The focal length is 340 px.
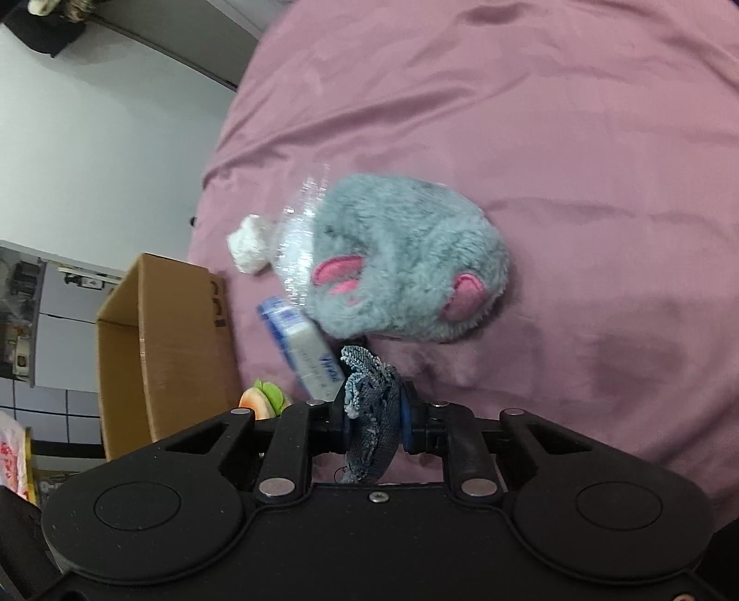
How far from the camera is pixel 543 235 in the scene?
13.8 cm

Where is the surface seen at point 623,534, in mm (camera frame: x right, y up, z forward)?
(40, -37, 36)

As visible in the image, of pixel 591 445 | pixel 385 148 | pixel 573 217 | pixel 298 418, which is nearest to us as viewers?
pixel 591 445

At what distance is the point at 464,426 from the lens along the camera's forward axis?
0.278 feet

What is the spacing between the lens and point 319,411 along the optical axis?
0.101 meters

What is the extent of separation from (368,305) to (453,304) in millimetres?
31

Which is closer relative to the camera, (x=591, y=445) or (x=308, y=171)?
(x=591, y=445)

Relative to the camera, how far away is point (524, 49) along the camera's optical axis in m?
0.152

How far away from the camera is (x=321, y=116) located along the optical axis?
0.244 meters

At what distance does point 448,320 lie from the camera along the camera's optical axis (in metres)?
0.129

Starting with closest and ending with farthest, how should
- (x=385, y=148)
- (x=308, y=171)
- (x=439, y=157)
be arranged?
(x=439, y=157), (x=385, y=148), (x=308, y=171)

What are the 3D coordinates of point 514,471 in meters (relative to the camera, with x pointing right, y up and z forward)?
(0.033, -0.041, 0.073)

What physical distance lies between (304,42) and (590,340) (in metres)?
0.406

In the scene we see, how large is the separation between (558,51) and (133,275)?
36.8 centimetres

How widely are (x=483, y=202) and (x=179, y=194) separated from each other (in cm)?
131.8

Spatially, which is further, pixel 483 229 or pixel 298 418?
pixel 483 229

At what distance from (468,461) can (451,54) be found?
0.237 metres

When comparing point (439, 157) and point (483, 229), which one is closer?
point (483, 229)

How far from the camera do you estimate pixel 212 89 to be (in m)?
1.139

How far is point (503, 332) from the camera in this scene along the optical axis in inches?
5.64

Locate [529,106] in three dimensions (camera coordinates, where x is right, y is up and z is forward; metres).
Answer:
(0.080, 0.106, 0.148)

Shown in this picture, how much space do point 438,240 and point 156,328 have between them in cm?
22.2

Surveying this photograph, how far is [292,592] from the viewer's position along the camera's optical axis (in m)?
0.033
